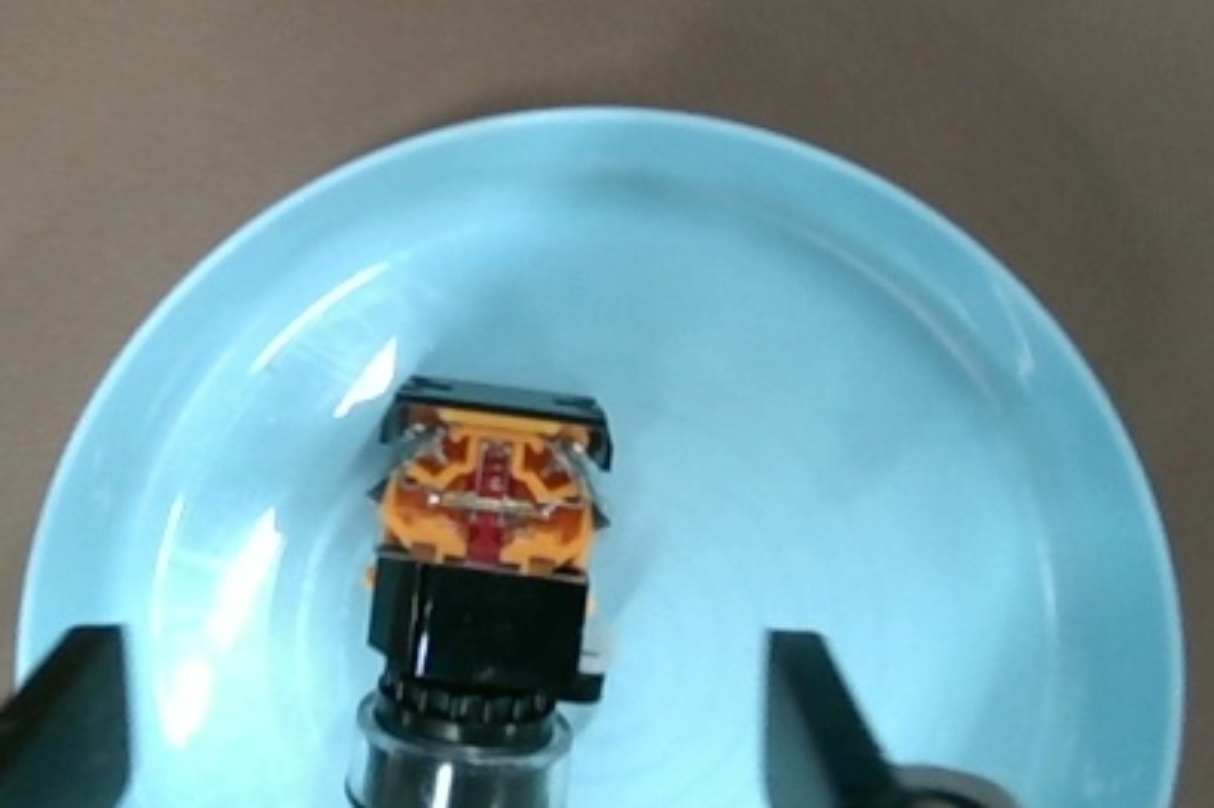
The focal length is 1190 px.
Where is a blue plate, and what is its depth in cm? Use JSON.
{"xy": [867, 452], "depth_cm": 19.6}
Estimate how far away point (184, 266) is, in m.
0.203
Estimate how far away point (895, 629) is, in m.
0.198
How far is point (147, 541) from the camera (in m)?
0.194
